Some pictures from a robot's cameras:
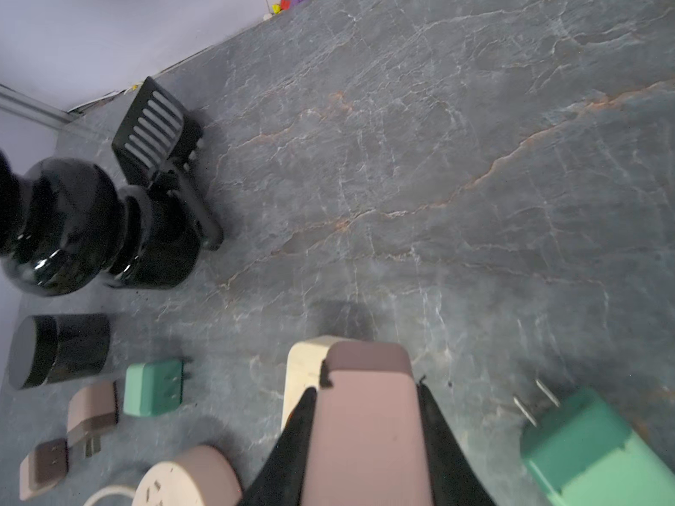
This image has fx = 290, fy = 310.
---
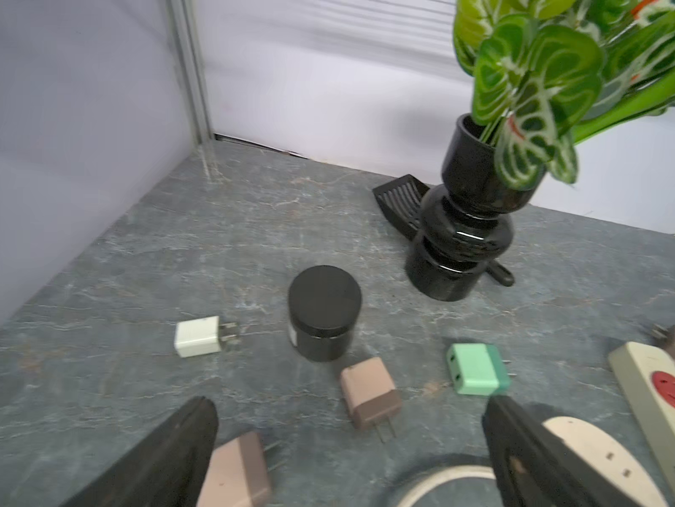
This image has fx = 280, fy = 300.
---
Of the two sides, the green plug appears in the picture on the right.
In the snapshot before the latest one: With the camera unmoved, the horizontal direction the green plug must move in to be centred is right.
